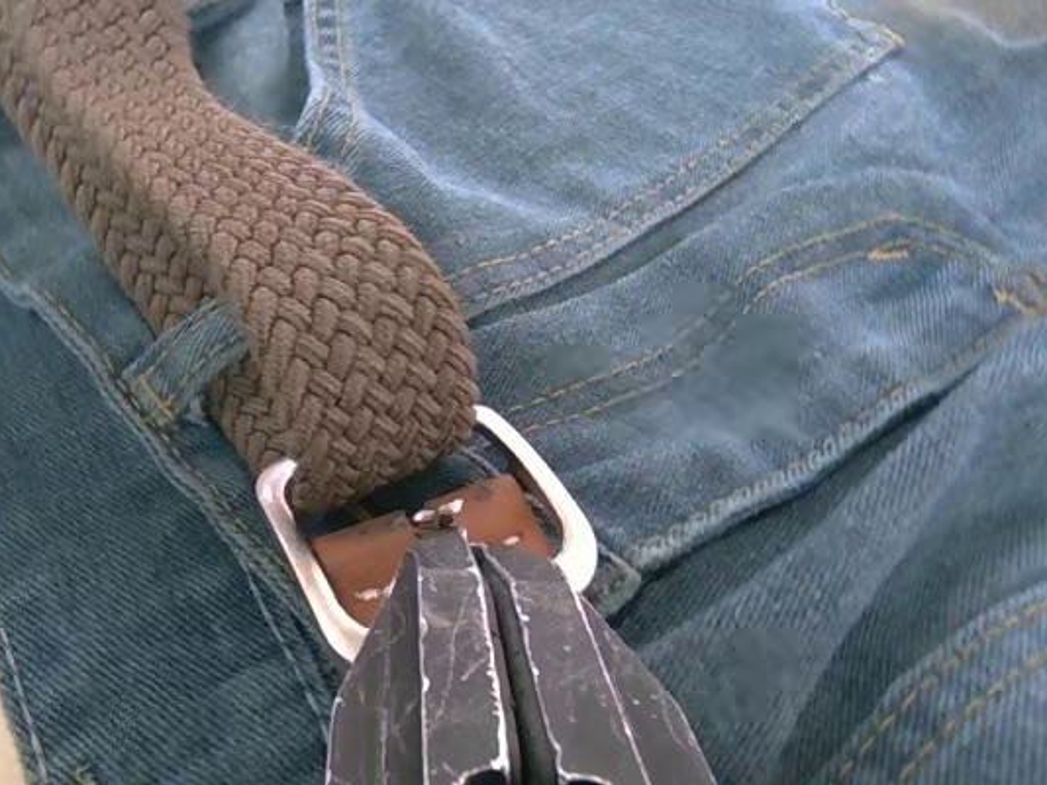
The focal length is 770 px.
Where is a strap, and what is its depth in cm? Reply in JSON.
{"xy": [200, 207], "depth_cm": 12.2}
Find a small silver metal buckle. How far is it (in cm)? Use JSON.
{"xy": [546, 485], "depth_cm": 11.1}
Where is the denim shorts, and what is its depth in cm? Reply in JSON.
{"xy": [738, 236], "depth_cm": 16.0}
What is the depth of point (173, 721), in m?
0.104
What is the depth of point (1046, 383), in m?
0.134
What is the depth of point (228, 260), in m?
0.114
